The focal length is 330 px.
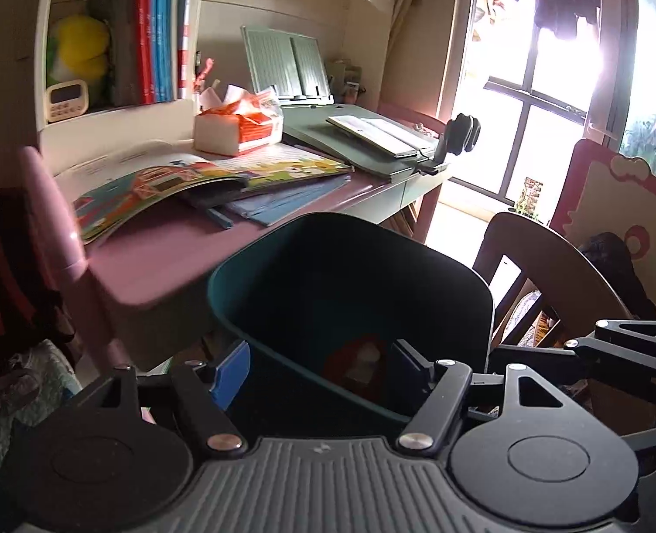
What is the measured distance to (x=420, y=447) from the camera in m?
0.056

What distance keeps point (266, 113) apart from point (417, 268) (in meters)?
0.342

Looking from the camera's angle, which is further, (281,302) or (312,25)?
(312,25)

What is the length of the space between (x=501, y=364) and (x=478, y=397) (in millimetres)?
86

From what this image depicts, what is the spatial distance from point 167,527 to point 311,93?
972 mm

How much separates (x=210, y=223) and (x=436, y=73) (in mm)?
1137

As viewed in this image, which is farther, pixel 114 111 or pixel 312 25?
pixel 312 25

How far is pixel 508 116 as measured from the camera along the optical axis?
2215mm

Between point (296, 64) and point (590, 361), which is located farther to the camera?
point (296, 64)

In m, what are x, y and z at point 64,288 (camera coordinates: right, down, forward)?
(-0.238, 0.019, 0.223)

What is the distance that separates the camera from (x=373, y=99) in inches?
44.42

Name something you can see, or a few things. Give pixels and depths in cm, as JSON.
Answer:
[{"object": "pink desk", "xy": [167, 248], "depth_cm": 27.2}, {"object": "teal bin", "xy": [433, 274], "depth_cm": 35.6}]

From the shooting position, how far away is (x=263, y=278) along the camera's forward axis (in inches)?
13.00

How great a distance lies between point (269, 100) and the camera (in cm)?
48.7

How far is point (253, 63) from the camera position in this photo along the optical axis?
2.194 feet

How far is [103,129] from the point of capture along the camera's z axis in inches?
16.03

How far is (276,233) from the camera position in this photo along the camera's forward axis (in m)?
0.321

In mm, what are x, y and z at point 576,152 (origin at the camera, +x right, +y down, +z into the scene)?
(817, -371, 788)
